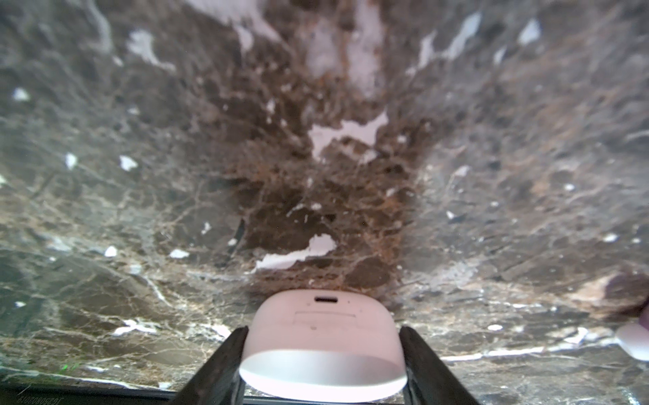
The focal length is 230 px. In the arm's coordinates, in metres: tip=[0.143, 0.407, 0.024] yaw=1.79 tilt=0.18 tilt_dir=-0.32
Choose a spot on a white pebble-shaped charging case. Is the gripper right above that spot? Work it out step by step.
White pebble-shaped charging case: at (323, 352)
Where the gripper would land: (319, 339)
Error right in the image ≈ 0.003 m
Error up in the image ≈ 0.022 m, after correcting for the viewing angle (in raw pixels, the point is below the landing spot)
Image right, in the arm's axes = (cos(yaw), sin(yaw)) = (cos(1.79), sin(1.79)) = (-0.217, 0.976)
Image up, in the arm's axes = (-sin(yaw), cos(yaw)) = (-0.976, -0.217)
Move = error right × image right + error up × image up = 0.003 × (-0.217, 0.976) + 0.022 × (-0.976, -0.217) = (-0.022, -0.002) m
New position = tip + move = (0.143, 0.407) + (-0.022, -0.002) = (0.121, 0.405) m
Length of the move = √((-0.022)² + (-0.002)²) = 0.022 m
Lined up (within 0.02 m)? 0.022 ≥ 0.02, so no
